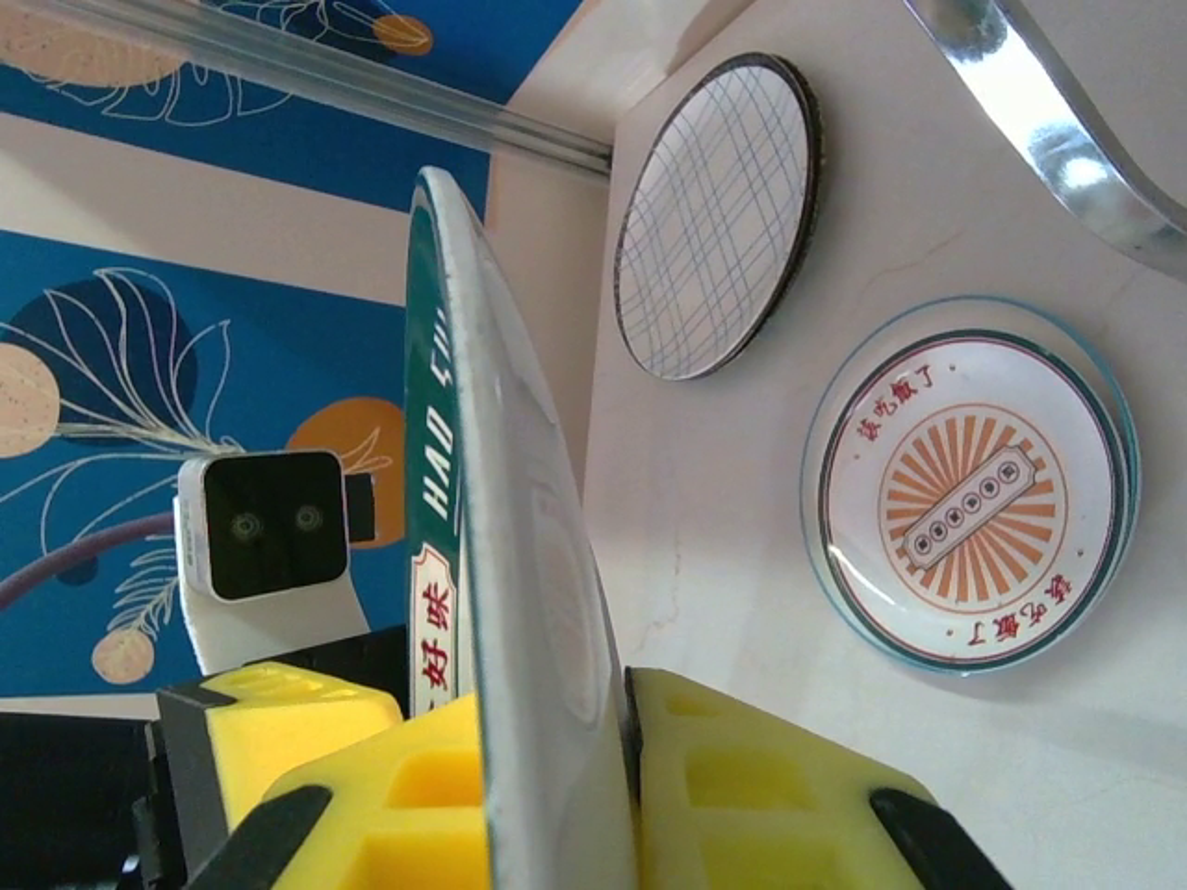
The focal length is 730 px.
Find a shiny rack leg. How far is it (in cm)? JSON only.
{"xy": [1058, 130], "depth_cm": 21.0}
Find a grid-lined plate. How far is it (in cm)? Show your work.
Location: (714, 214)
Endpoints: (657, 377), (783, 60)
Size in the image = √((783 - 657)² + (377 - 60)²) = 341 px
True size ≈ 26.1 cm
Depth = focal length · true size / size in the image = 730 · 26.1 / 341 = 55.9 cm
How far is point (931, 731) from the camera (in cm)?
40.5
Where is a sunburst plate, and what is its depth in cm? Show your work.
Location: (965, 492)
Endpoints: (899, 655), (1041, 314)
Size in the image = √((1041 - 899)² + (655 - 314)²) = 369 px
True size ≈ 19.9 cm
Depth = focal length · true size / size in the image = 730 · 19.9 / 369 = 39.4 cm
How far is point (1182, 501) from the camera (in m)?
0.312
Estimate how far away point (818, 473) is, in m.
0.500
